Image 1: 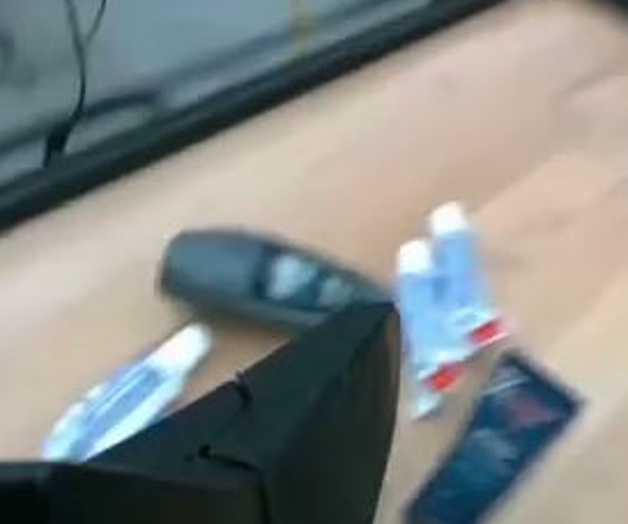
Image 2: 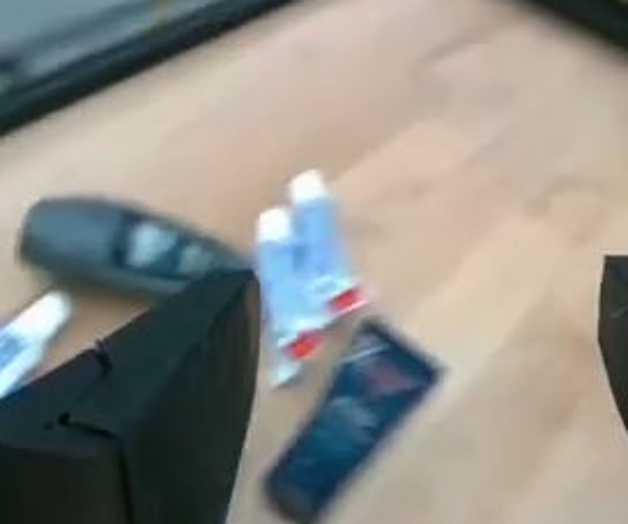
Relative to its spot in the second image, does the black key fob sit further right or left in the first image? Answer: right
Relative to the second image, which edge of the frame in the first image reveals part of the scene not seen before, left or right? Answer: left
